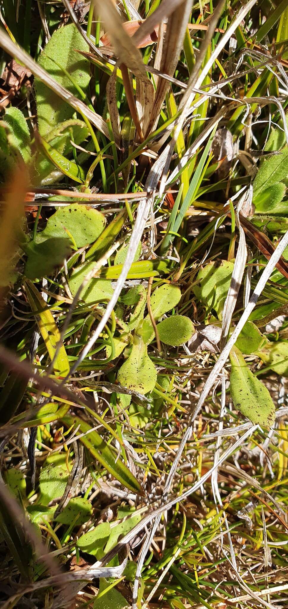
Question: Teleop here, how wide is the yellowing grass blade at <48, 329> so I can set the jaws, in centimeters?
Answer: I'd say 0.6 centimeters.

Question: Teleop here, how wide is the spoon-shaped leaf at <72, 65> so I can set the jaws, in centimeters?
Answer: I'd say 2.0 centimeters.

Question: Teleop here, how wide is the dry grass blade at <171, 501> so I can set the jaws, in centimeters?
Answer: I'd say 0.3 centimeters.

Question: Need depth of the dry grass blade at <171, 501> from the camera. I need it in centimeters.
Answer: Maybe 18.5 centimeters.

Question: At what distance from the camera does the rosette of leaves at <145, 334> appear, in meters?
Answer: It's roughly 0.179 meters from the lens.

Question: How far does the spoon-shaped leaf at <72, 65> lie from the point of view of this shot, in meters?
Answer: The camera is 0.162 meters from the spoon-shaped leaf at <72, 65>.

